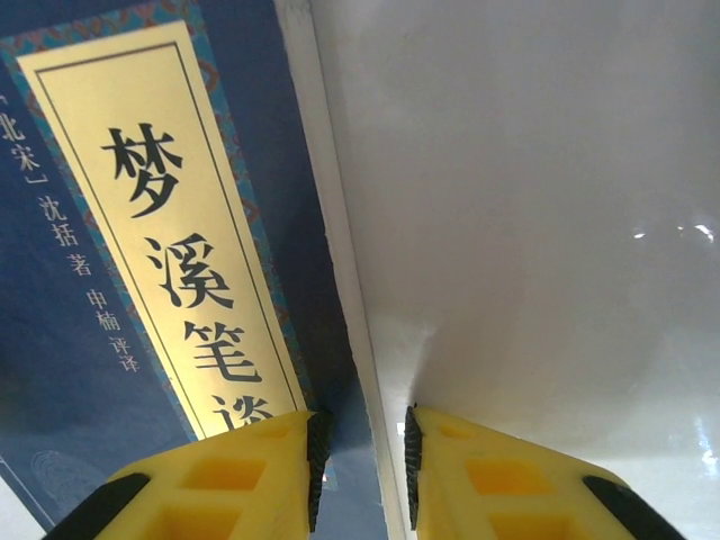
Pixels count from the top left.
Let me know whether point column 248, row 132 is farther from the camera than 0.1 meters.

No.

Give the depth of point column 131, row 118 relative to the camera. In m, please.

About 0.068 meters.

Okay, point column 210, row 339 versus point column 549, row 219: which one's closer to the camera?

Point column 549, row 219.

